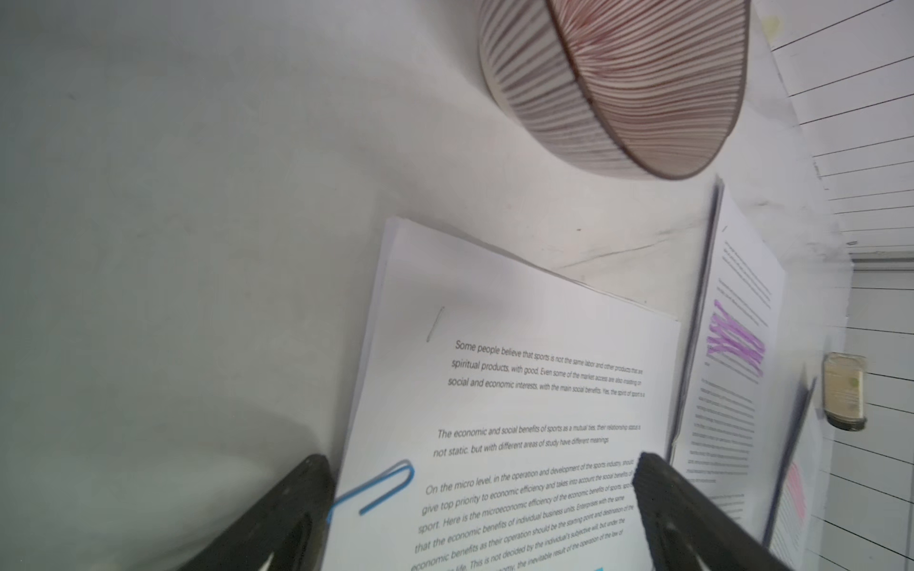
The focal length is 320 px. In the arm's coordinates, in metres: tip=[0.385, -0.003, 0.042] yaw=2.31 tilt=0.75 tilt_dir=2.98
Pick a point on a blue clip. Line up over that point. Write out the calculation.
Blue clip: at (376, 489)
Where the gripper would land: (430, 432)
Offset right in the image ≈ -0.020 m
Offset up in the image ≈ -0.013 m
Image right, in the arm's axes = (cos(yaw), sin(yaw)) = (cos(2.31), sin(2.31)) = (-0.674, 0.739)
Image up, in the arm's axes = (-sin(yaw), cos(yaw)) = (-0.739, -0.674)
Move = offset right × image right + offset up × image up = -0.020 × (-0.674, 0.739) + (-0.013) × (-0.739, -0.674) = (0.023, -0.006) m
Goal = tip + move = (0.385, -0.003) + (0.023, -0.006) = (0.408, -0.009) m
Length of the move = √(0.023² + (-0.006)²) = 0.024 m
Already lined up (within 0.02 m)? 0.024 ≥ 0.02, so no
